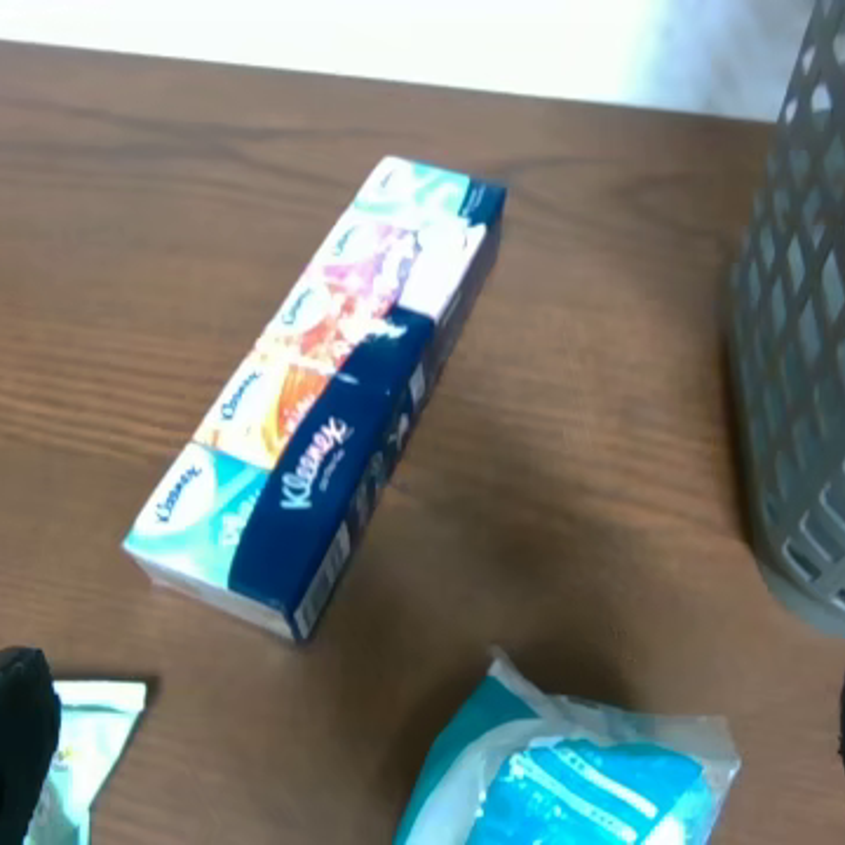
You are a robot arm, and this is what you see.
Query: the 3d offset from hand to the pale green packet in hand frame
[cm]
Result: 3.9 centimetres to the left, 0.3 centimetres down and 1.2 centimetres back in the gripper frame.
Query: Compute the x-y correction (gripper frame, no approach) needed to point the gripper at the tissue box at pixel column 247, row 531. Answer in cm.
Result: To line the gripper up with the tissue box at pixel column 247, row 531 in its own frame, it should move 6.6 centimetres to the left and 9.8 centimetres down.
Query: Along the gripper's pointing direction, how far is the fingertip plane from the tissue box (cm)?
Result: 18.0 centimetres forward.
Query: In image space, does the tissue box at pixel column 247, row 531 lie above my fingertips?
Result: Yes.
